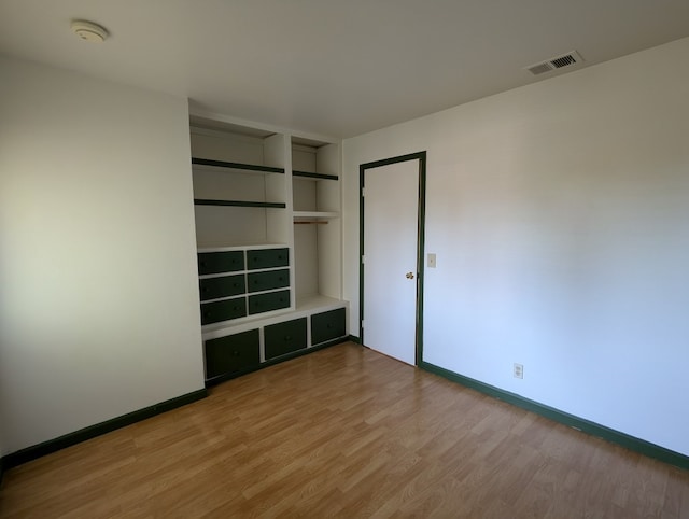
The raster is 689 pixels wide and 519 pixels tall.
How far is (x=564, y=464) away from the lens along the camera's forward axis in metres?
2.06

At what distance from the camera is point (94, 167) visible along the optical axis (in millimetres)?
2268

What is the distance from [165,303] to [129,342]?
362mm

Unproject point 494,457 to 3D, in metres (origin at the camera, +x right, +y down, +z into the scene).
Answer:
(0.96, 1.26, 2.13)

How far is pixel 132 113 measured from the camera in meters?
2.40

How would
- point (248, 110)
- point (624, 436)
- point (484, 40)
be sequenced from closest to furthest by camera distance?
point (484, 40) → point (624, 436) → point (248, 110)

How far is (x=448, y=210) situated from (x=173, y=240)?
2.35m

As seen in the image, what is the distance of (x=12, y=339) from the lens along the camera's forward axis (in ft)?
6.71

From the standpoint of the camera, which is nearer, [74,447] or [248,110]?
[74,447]

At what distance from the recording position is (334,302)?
13.6 feet

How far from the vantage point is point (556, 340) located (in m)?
2.46

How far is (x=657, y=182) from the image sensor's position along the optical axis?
78.8 inches

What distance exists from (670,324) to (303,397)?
260 centimetres

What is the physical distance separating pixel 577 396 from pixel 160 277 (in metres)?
3.20

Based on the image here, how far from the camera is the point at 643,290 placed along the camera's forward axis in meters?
2.08

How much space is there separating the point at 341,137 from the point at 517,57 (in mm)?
2207

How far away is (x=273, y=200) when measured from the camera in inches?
147

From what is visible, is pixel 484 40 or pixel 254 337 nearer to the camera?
pixel 484 40

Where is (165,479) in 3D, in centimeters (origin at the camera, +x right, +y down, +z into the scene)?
(-106, 131, 198)

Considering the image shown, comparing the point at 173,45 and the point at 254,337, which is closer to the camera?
the point at 173,45

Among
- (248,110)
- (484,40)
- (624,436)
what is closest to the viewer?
(484,40)

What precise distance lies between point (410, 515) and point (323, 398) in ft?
4.13

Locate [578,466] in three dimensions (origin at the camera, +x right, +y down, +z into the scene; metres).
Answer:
(1.43, 1.27, 2.04)
